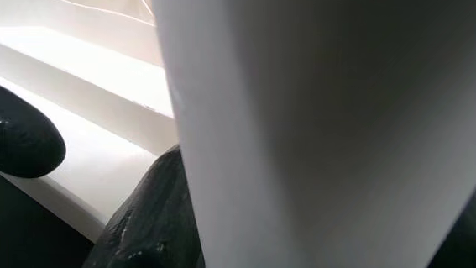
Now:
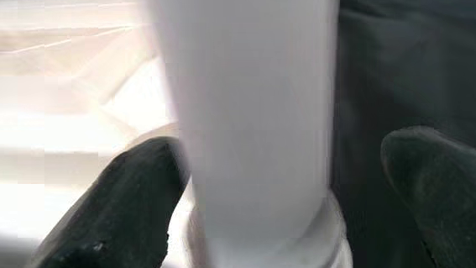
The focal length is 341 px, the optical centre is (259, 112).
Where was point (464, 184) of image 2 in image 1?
on the gripper
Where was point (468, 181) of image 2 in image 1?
on the gripper
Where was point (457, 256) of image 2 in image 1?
on the gripper
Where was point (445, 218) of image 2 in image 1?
on the gripper
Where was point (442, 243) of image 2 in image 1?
on the gripper
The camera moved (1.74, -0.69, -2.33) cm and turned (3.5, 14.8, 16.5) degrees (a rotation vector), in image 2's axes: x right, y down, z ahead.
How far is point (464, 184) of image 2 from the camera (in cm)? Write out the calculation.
Match in image 1: it moves with the camera, so can't triangulate
Depth ≈ 6.9 cm
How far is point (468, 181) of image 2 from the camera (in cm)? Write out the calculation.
Match in image 1: it moves with the camera, so can't triangulate
Depth ≈ 6.9 cm
